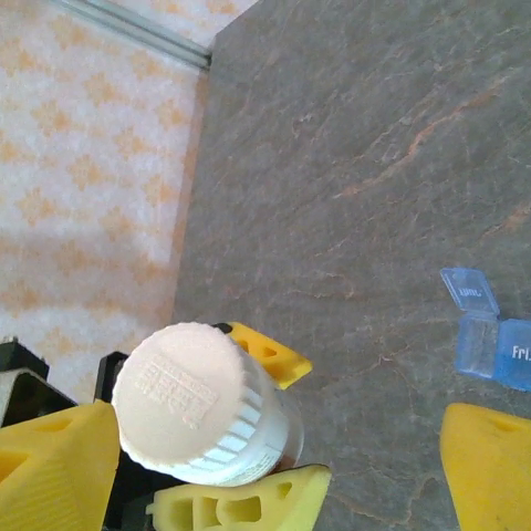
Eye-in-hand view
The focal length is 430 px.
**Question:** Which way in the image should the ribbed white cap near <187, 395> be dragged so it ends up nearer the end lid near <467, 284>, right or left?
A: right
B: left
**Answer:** A

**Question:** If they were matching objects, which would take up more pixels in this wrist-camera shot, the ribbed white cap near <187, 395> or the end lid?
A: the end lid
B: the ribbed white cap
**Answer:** B

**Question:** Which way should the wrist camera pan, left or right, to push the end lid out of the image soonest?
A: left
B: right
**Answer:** A

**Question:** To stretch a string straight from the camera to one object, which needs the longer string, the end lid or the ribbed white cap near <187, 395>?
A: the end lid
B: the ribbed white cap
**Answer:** A

